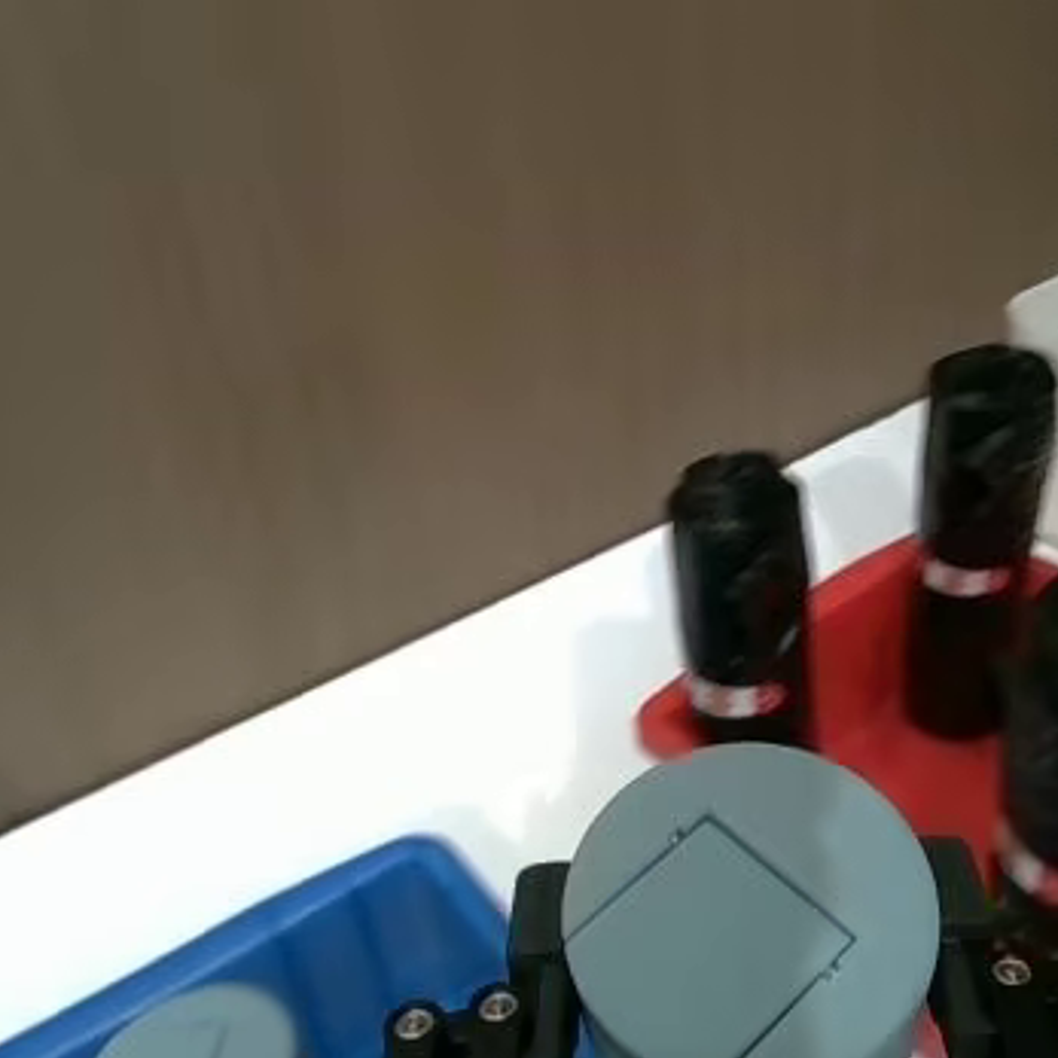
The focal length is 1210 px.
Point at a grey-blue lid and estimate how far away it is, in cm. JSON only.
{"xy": [748, 894], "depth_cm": 16.5}
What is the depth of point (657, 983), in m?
0.160
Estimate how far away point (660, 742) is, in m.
0.388
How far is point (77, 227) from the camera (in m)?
0.407
